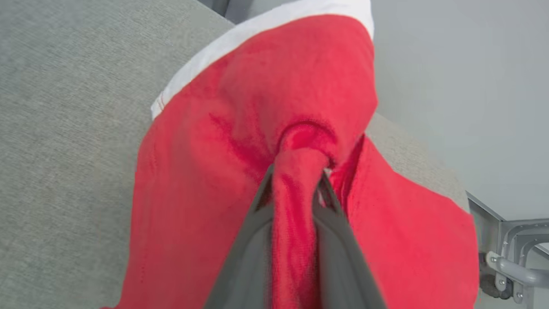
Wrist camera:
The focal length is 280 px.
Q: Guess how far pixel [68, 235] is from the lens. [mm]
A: Approx. 171 mm
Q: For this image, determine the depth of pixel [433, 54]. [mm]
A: Approx. 477 mm
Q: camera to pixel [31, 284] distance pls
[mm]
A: Approx. 158 mm
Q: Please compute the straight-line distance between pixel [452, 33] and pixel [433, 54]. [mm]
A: Approx. 50 mm
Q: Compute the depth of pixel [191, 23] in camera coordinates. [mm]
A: Approx. 254 mm
